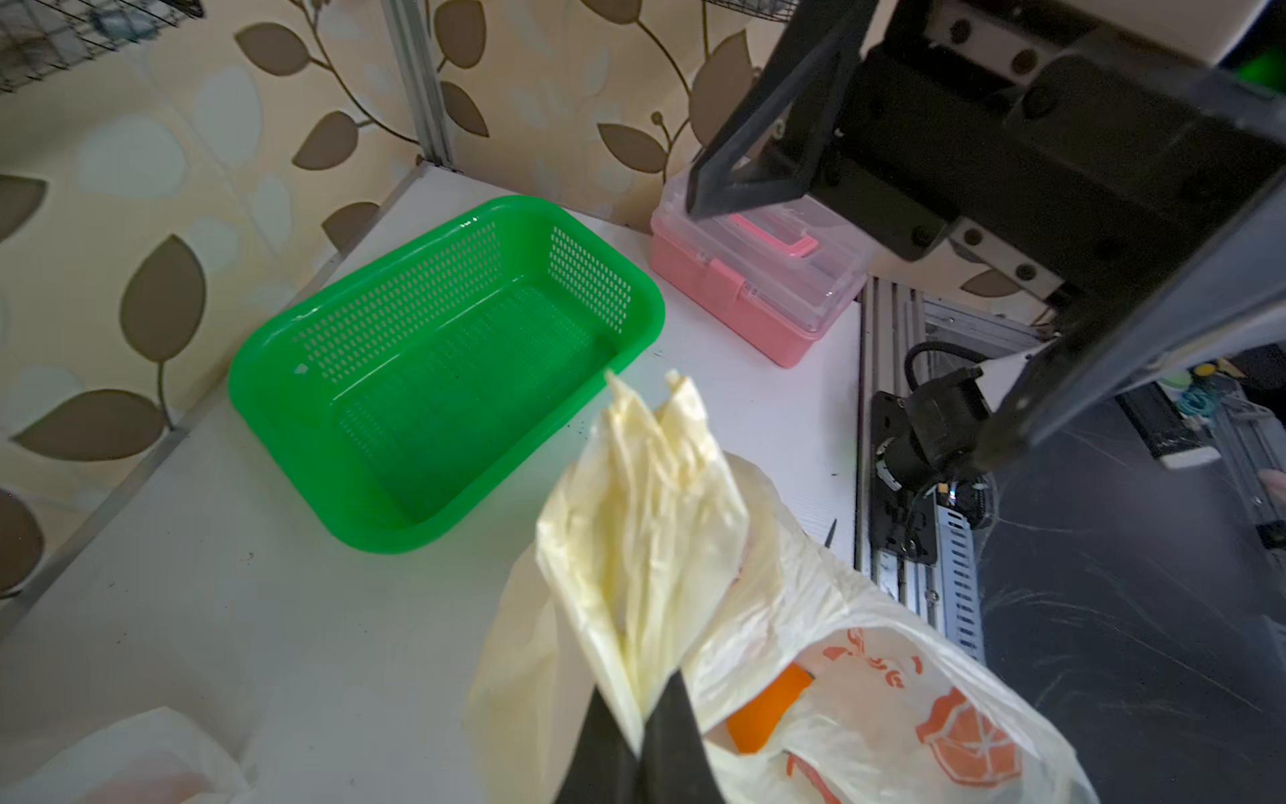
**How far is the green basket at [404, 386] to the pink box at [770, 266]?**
0.443 m

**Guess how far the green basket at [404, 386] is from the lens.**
0.511 m

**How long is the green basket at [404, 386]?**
0.374 m

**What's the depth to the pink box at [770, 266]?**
0.525 m

